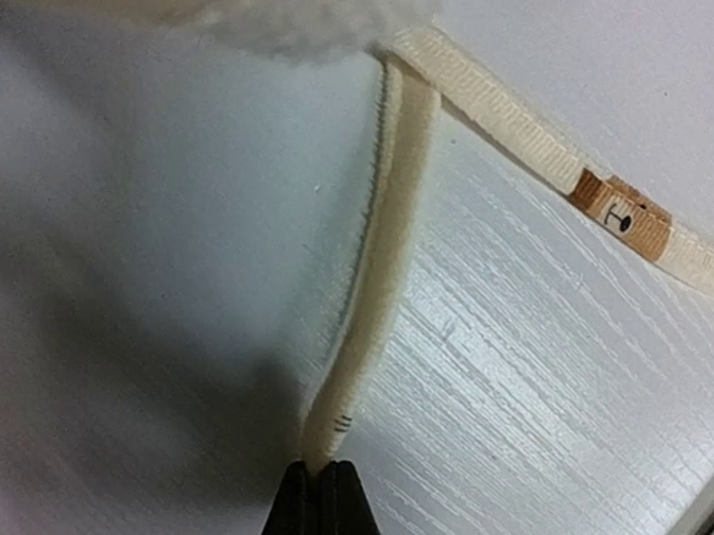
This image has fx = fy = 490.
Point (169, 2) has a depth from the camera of 9 centimetres.
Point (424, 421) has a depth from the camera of 10 centimetres.
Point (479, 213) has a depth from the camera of 10 centimetres.
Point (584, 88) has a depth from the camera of 10 centimetres.
